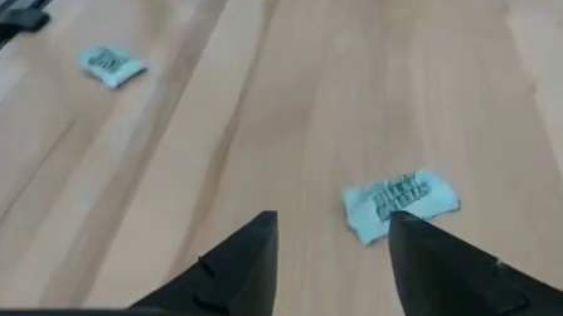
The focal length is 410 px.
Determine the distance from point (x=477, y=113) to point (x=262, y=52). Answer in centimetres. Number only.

16.1

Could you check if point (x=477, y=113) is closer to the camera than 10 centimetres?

No

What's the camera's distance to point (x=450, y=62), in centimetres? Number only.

28.4

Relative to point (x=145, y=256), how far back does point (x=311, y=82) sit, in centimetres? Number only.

7.7

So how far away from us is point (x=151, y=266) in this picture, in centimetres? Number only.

20.3

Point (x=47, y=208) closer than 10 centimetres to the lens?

No

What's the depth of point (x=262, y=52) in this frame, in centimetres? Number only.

31.4

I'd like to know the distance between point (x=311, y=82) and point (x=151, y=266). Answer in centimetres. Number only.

15.9

